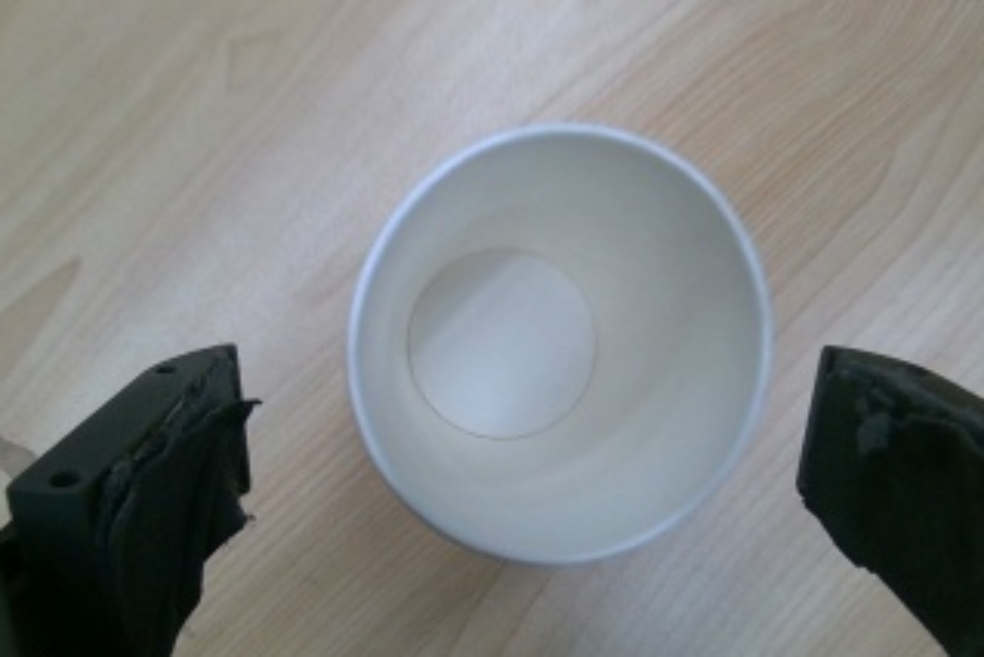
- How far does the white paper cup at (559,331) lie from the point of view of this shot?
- About 19.0 cm.
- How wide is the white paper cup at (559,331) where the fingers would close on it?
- 7.0 cm, roughly.
